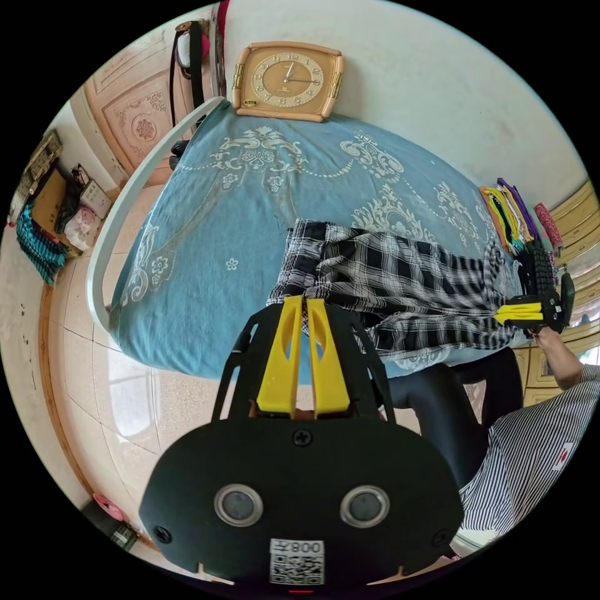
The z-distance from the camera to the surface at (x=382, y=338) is thirty-three centimetres.
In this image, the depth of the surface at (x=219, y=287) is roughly thirty-three centimetres.
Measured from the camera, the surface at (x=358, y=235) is thirty-seven centimetres away.
